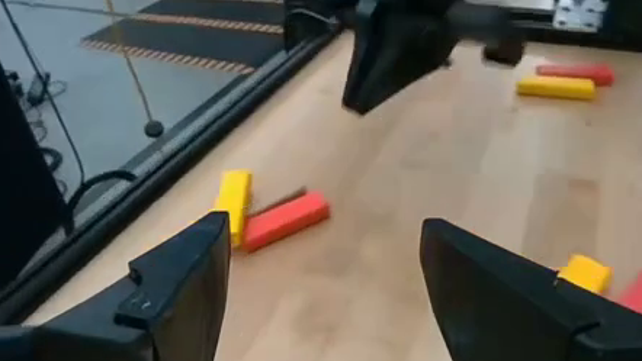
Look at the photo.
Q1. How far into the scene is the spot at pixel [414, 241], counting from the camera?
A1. 37.1 centimeters.

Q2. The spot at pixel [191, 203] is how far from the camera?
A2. 42.0 centimeters.

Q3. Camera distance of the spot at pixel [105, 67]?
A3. 268.5 centimeters.

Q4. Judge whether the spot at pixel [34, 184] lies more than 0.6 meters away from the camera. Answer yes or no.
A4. Yes.

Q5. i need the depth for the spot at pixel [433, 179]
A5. 42.8 centimeters.

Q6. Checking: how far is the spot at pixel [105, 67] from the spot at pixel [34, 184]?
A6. 146.2 centimeters.

